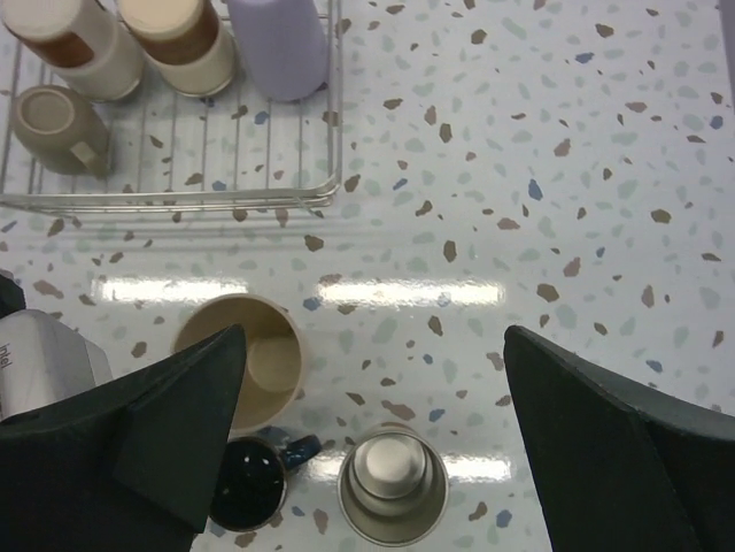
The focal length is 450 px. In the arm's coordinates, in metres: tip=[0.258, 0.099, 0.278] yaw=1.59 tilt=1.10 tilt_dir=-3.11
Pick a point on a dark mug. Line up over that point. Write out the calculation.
Dark mug: pixel (250, 491)
Going straight down, the gripper lands at: (383, 368)
Offset right in the picture: about -0.095 m
Offset up in the picture: about -0.090 m
Picture right, in the arm's axes = (cos(yaw), sin(yaw)) = (cos(1.59), sin(1.59)) = (-0.019, 1.000)
Picture up, in the arm's axes = (-sin(yaw), cos(yaw)) = (-1.000, -0.019)
Move = offset right * picture right + offset up * picture up = -0.095 * (-0.019, 1.000) + (-0.090) * (-1.000, -0.019) = (0.092, -0.093) m
New position = tip + move = (0.258, 0.099) + (0.092, -0.093) = (0.350, 0.006) m
Distance to move = sqrt(0.092^2 + (-0.093)^2) = 0.131 m
Lined up before the move (within 0.02 m)? 0.131 >= 0.02, so no
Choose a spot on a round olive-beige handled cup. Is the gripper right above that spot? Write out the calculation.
Round olive-beige handled cup: pixel (277, 361)
Going straight down, the gripper lands at: (383, 368)
Offset right in the picture: about -0.095 m
Offset up in the picture: about 0.006 m
Picture right, in the arm's axes = (cos(yaw), sin(yaw)) = (cos(1.59), sin(1.59)) = (-0.019, 1.000)
Picture up, in the arm's axes = (-sin(yaw), cos(yaw)) = (-1.000, -0.019)
Move = offset right * picture right + offset up * picture up = -0.095 * (-0.019, 1.000) + 0.006 * (-1.000, -0.019) = (-0.004, -0.095) m
New position = tip + move = (0.258, 0.099) + (-0.004, -0.095) = (0.254, 0.004) m
Distance to move = sqrt((-0.004)^2 + (-0.095)^2) = 0.095 m
Lined up (within 0.02 m)? 0.095 >= 0.02, so no
